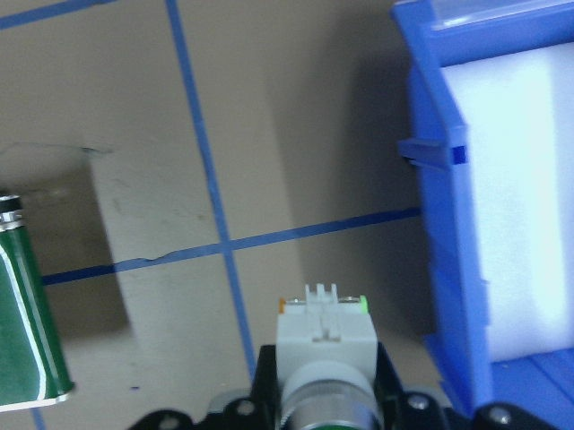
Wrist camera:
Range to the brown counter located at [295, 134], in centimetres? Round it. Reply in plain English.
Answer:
Measured from the camera, the brown counter located at [295, 134] is 37 cm away.
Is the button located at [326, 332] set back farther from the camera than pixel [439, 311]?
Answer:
no
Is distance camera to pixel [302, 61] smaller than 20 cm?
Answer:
no
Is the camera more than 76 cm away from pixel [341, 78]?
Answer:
no
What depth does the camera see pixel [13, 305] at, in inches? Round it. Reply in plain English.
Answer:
From the lens, pixel [13, 305] is about 13 in away.
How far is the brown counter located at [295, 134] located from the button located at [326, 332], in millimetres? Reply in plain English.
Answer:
Measured point to point, the brown counter located at [295, 134] and the button located at [326, 332] are 255 mm apart.
